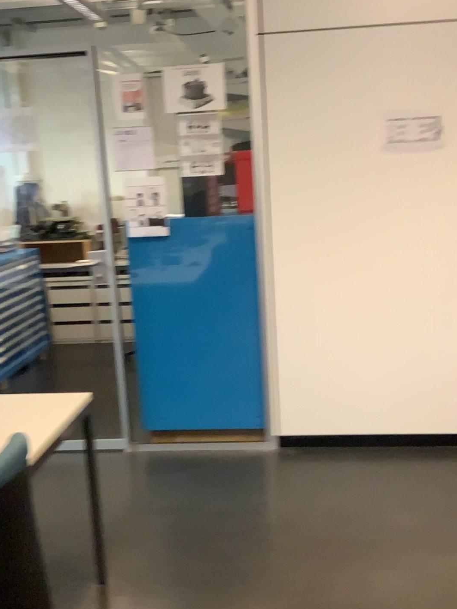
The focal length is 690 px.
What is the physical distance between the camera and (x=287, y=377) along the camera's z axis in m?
3.60

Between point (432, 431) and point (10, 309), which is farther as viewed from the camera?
point (10, 309)

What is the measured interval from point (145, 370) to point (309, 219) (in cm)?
118

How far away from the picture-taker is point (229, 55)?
12.1 ft

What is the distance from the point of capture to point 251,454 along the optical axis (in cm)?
362

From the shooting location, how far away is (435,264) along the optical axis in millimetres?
3405

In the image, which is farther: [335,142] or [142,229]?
[142,229]

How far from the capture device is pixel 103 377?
15.8 ft

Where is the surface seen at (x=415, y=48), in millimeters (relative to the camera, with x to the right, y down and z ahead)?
(874, -1190, 3213)

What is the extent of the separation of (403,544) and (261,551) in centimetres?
55

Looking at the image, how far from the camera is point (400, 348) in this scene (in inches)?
138

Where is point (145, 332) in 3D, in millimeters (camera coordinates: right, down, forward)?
(-439, 147, 3658)

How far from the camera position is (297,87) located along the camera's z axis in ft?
10.8

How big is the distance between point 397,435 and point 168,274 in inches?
58.2

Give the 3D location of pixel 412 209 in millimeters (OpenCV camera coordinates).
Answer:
(903, -463, 3363)

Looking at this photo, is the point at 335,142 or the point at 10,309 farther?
the point at 10,309

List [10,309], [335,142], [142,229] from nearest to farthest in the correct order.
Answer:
[335,142]
[142,229]
[10,309]

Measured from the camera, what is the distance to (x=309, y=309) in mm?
3513

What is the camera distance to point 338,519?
9.43 ft

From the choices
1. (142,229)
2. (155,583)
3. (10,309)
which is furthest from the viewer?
(10,309)

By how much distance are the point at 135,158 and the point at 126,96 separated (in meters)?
0.29

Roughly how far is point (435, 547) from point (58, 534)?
1529mm

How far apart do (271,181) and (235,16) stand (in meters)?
1.09
